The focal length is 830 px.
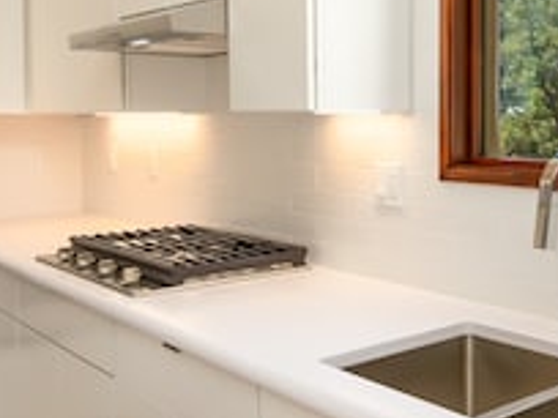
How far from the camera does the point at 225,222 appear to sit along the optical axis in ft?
9.22

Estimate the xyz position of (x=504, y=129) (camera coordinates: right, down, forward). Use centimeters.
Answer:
(54, -19, 192)

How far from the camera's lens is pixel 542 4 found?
1.83 metres

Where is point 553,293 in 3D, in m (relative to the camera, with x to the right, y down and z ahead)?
(0.58, 0.18, 1.68)

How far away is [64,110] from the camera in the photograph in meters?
3.17

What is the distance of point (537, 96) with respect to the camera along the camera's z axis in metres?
1.86

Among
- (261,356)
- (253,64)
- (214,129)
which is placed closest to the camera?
(261,356)

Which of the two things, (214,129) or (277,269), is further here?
(214,129)

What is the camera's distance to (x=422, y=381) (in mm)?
1691

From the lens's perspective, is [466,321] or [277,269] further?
[277,269]

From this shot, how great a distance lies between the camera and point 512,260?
1.78 meters

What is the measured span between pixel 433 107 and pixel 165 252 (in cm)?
86

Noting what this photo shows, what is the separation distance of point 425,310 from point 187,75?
1.26m

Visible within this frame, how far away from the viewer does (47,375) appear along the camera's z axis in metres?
2.54

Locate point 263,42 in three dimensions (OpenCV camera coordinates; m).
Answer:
(-0.03, -0.40, 1.99)

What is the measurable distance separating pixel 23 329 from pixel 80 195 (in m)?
1.18

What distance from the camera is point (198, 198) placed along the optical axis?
296 centimetres

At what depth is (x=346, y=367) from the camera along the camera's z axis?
1.55 meters

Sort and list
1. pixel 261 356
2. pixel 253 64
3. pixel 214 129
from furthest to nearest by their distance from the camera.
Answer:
1. pixel 214 129
2. pixel 253 64
3. pixel 261 356

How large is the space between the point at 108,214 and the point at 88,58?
841 millimetres

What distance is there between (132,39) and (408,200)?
956 mm

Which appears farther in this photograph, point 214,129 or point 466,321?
point 214,129

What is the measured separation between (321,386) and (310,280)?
87cm
